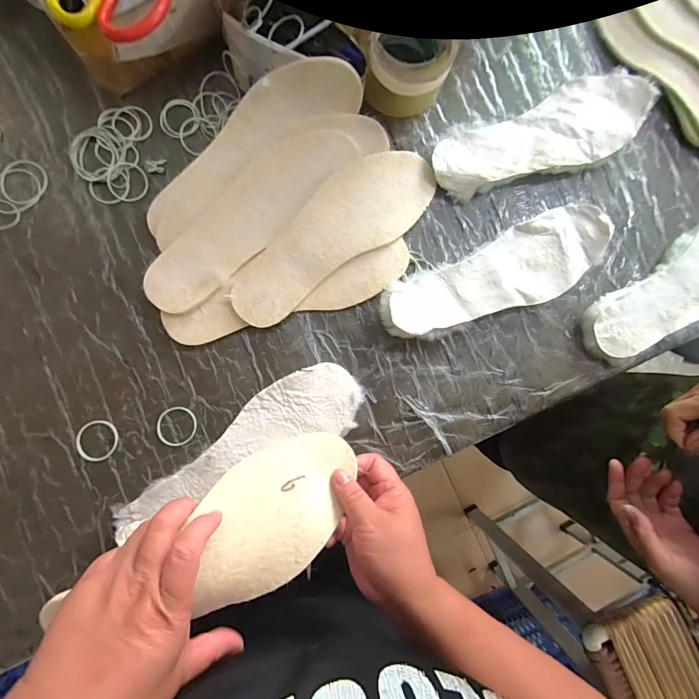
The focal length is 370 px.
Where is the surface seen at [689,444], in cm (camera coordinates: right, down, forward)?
(34.5, 9.6, 37.3)

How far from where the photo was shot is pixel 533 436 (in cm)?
69.5

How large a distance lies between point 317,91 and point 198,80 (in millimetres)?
148

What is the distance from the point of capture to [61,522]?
1.252ft

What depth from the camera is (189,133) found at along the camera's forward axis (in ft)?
1.359

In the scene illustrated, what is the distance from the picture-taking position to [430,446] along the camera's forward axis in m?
0.416

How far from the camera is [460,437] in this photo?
0.419 m

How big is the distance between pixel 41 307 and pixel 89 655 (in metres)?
0.340

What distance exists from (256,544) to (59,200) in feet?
1.367

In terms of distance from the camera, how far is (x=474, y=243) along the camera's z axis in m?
0.431

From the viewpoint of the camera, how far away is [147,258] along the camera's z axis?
16.02 inches

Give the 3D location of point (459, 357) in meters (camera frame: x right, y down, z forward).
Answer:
(0.128, 0.009, 0.428)

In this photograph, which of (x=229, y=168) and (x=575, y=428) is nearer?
(x=229, y=168)

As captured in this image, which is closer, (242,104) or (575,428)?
(242,104)

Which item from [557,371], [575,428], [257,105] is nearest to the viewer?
[257,105]

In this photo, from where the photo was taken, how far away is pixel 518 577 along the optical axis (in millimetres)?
1061

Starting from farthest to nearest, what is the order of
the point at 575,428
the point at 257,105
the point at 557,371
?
the point at 575,428 → the point at 557,371 → the point at 257,105

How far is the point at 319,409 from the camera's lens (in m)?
0.394

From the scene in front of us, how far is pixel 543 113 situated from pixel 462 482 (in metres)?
1.217

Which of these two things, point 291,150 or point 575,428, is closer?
point 291,150

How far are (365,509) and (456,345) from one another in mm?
220

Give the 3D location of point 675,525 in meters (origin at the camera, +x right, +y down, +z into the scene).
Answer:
(0.351, 0.190, 0.396)

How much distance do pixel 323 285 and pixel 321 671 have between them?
0.329m
